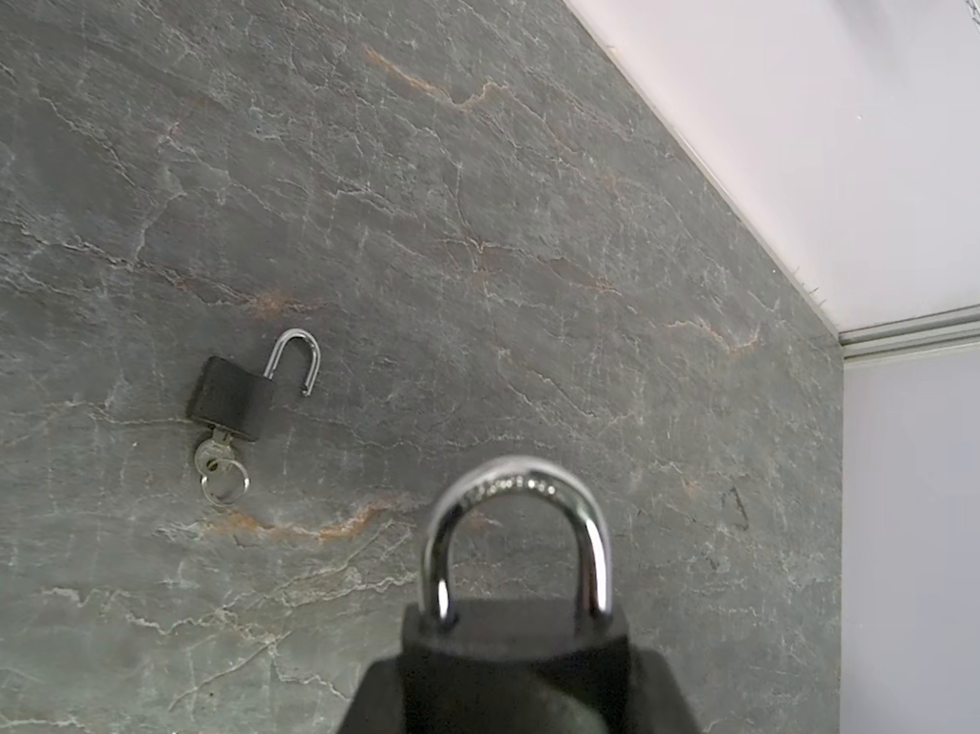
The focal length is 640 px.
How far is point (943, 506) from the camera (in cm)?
70.9
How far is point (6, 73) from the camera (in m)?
0.265
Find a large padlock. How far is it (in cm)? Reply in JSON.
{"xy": [512, 668], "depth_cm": 8.5}
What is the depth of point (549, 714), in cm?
8.5
